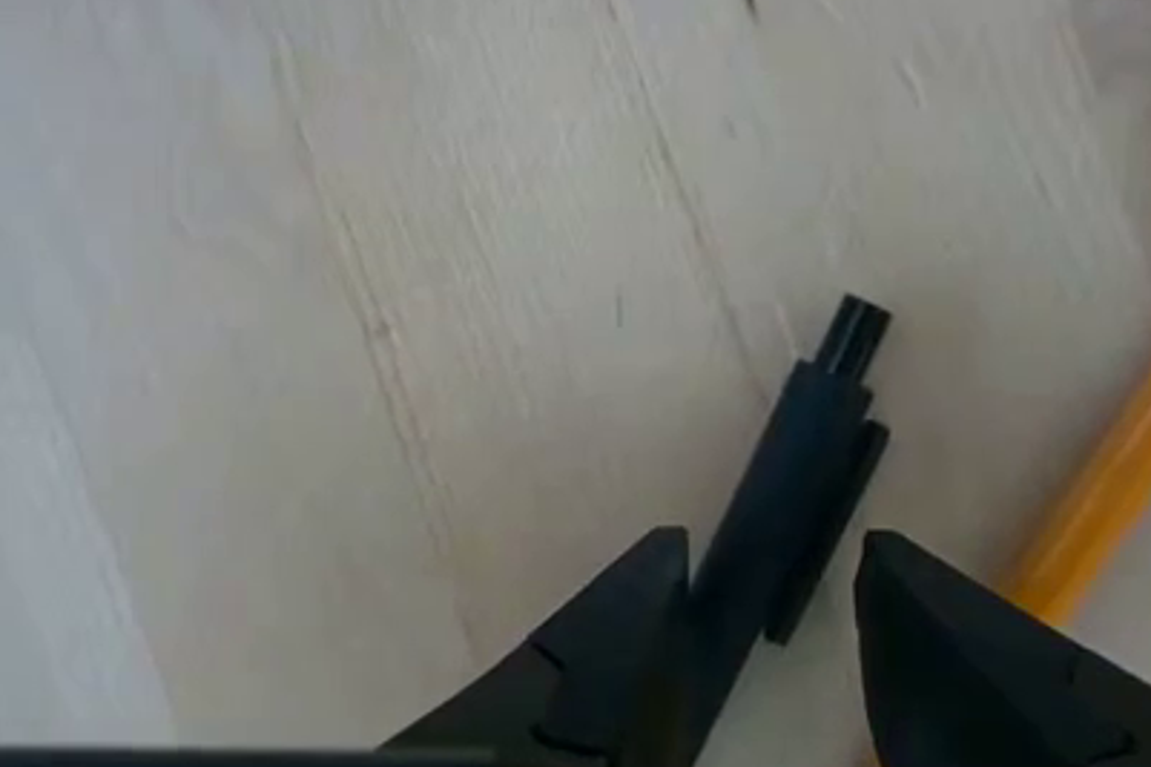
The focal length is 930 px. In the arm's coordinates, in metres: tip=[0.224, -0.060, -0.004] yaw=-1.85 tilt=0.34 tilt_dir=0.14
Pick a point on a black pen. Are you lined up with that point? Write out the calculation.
Black pen: at (805, 478)
Spot straight below the gripper: (777, 578)
Error right in the image ≈ 0.003 m
Error up in the image ≈ 0.012 m
Image right, in the arm's axes = (cos(yaw), sin(yaw)) = (cos(-1.85), sin(-1.85)) = (-0.276, -0.961)
Image up, in the arm's axes = (-sin(yaw), cos(yaw)) = (0.961, -0.276)
Move = error right · image right + error up · image up = 0.003 · (-0.276, -0.961) + 0.012 · (0.961, -0.276) = (0.011, -0.006) m
New position = tip + move = (0.224, -0.060) + (0.011, -0.006) = (0.235, -0.066) m
Distance to move = √(0.011² + (-0.006)²) = 0.013 m
Lined up (within 0.02 m)? 0.013 < 0.02, so yes
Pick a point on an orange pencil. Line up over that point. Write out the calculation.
Orange pencil: at (1143, 438)
Spot straight below the gripper: (777, 578)
Error right in the image ≈ 0.041 m
Error up in the image ≈ 0.017 m
Image right, in the arm's axes = (cos(yaw), sin(yaw)) = (cos(-1.85), sin(-1.85)) = (-0.276, -0.961)
Image up, in the arm's axes = (-sin(yaw), cos(yaw)) = (0.961, -0.276)
Move = error right · image right + error up · image up = 0.041 · (-0.276, -0.961) + 0.017 · (0.961, -0.276) = (0.005, -0.044) m
New position = tip + move = (0.224, -0.060) + (0.005, -0.044) = (0.229, -0.104) m
Distance to move = √(0.005² + (-0.044)²) = 0.044 m
Lined up before the move (within 0.02 m)? 0.044 ≥ 0.02, so no
